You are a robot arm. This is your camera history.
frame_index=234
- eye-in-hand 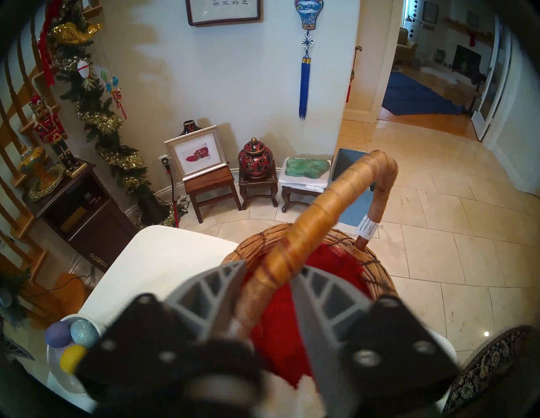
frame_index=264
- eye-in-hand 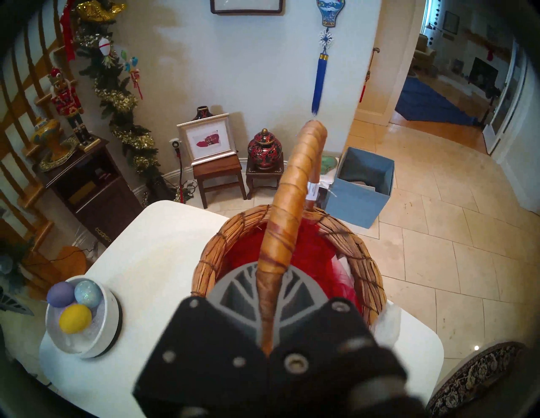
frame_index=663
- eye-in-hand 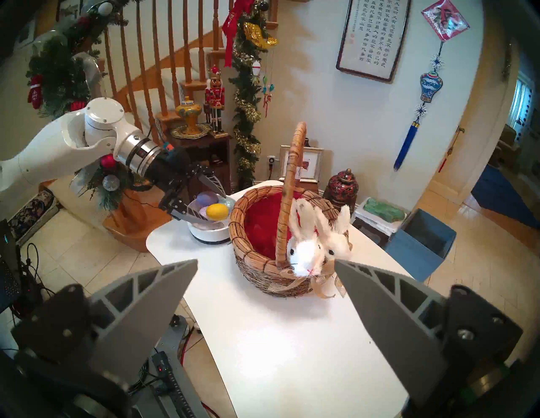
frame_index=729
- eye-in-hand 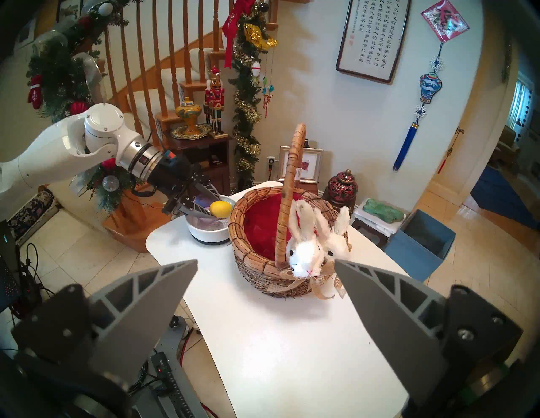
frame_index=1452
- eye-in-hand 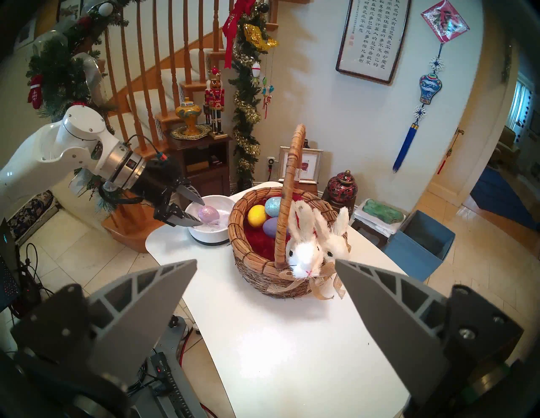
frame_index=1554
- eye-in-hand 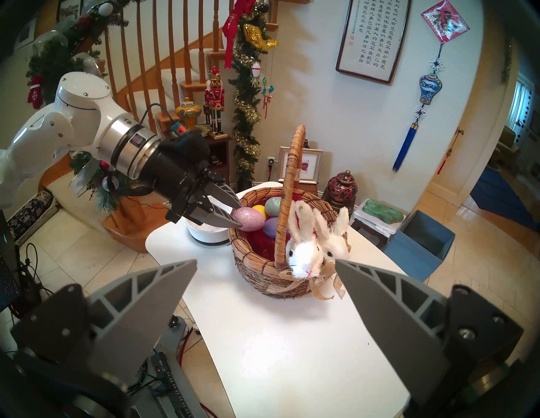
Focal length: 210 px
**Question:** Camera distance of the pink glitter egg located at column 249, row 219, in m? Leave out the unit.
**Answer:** 0.34

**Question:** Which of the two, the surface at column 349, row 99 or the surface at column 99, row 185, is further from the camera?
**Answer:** surface at column 349, row 99

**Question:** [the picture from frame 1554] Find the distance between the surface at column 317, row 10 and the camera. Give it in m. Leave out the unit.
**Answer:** 1.03

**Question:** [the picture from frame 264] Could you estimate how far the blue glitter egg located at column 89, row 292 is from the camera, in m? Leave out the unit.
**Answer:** 0.28

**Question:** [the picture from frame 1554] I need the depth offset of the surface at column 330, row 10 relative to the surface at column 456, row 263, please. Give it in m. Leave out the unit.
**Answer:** -0.46

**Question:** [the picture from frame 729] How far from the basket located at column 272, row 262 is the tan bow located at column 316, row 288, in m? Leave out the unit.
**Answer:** 0.09

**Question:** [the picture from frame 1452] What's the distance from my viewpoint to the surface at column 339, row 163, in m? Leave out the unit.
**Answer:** 1.58

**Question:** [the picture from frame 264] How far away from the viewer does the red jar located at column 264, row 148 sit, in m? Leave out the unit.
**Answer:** 1.22

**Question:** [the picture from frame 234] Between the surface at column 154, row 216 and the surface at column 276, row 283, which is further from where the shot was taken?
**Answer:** surface at column 154, row 216

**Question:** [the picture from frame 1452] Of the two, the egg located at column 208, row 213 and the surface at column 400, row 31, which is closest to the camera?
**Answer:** egg located at column 208, row 213

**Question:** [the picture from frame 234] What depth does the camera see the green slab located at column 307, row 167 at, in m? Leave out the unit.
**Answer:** 1.26

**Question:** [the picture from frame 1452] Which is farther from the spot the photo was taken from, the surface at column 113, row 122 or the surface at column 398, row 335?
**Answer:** surface at column 113, row 122

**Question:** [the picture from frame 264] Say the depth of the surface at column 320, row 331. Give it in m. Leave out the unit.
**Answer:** 0.06

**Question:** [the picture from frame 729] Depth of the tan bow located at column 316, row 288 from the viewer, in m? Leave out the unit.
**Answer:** 0.32

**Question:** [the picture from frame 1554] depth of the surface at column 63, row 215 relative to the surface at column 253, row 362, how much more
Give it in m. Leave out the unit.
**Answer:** 1.26

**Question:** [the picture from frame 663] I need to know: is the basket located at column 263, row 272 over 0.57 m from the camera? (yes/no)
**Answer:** No

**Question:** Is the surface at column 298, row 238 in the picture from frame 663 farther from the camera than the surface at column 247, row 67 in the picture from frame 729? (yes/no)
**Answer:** No

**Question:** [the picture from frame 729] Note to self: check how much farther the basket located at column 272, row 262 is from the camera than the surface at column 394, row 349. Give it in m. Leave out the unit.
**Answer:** 0.25

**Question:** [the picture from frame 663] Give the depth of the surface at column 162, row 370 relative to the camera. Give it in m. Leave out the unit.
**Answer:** 0.74

